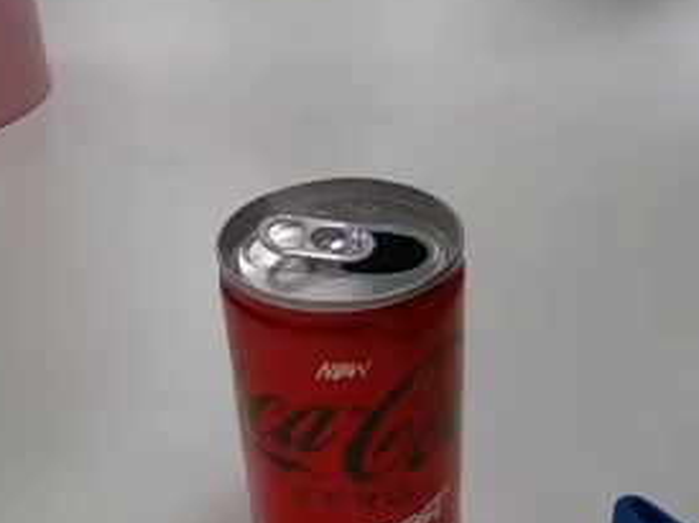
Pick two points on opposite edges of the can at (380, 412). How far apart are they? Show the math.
True size ≈ 4.9 cm
Edge pixels: (238, 412), (460, 412)
Apparent size = 460 − 238 = 222 px
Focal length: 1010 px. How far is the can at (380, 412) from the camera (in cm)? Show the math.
Distance = focal length × true size / apparent size = 1010 × 4.9 / 222 = 22.3 cm
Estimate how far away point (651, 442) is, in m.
0.295
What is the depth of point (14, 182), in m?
0.494
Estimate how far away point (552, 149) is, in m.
0.465
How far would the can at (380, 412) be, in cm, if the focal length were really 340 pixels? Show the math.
Distance = focal length × true size / apparent size = 340 × 4.9 / 222 = 7.5 cm
